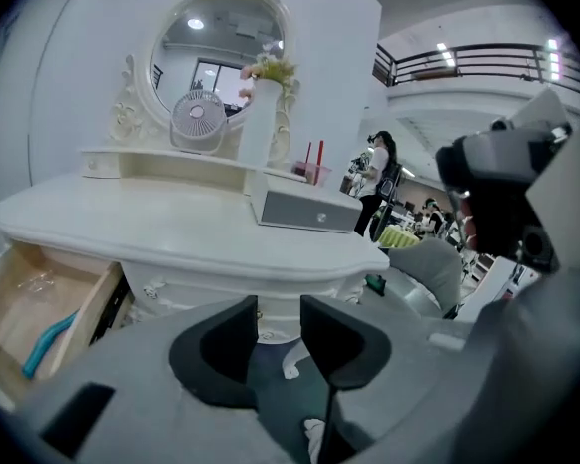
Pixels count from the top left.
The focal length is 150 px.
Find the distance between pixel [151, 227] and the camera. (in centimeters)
17.0 cm
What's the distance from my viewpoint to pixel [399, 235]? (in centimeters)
235.6 cm
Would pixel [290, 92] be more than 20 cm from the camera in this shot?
yes
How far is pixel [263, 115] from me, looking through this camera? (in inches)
13.5 in
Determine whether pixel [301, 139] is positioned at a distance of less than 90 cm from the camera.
yes
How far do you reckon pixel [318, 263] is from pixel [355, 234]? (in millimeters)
214 mm
